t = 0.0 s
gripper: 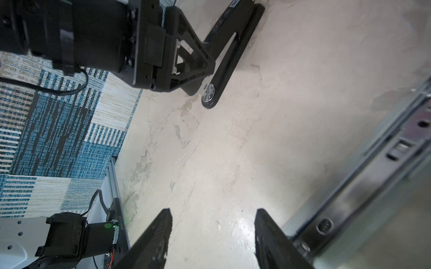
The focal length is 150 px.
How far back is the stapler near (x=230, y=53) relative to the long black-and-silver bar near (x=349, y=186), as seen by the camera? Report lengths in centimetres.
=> 13.1 centimetres
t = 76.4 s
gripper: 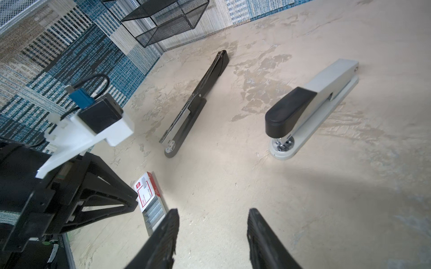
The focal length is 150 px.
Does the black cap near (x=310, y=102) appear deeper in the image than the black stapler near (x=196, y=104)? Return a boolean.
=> false
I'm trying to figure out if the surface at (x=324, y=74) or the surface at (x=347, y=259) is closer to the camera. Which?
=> the surface at (x=347, y=259)
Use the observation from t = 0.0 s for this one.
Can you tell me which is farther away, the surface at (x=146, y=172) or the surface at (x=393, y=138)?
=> the surface at (x=146, y=172)
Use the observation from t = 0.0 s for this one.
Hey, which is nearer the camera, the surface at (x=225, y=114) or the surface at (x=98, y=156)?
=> the surface at (x=225, y=114)
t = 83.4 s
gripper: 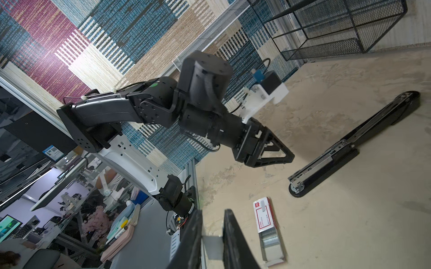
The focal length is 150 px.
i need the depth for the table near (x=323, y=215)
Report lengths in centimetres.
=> 27.4 centimetres
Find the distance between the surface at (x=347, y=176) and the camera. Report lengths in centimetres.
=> 29.0 centimetres
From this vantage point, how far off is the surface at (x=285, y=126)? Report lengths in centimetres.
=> 50.9 centimetres
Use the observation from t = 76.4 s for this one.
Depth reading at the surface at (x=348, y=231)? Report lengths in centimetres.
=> 14.5 centimetres
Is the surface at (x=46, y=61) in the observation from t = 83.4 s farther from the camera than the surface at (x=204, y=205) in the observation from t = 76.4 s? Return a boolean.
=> true
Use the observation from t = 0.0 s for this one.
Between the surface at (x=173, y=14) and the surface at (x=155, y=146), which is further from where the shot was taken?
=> the surface at (x=155, y=146)
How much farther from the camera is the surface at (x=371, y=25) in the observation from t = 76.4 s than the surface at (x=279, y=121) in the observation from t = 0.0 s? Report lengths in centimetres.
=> 8.9 centimetres
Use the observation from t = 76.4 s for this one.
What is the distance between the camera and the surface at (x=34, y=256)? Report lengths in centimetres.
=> 32.1 centimetres
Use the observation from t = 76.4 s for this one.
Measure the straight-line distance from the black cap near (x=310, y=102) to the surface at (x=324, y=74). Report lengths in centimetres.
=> 5.3 centimetres
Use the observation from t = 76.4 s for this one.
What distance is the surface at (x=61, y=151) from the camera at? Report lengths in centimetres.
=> 15.4 centimetres
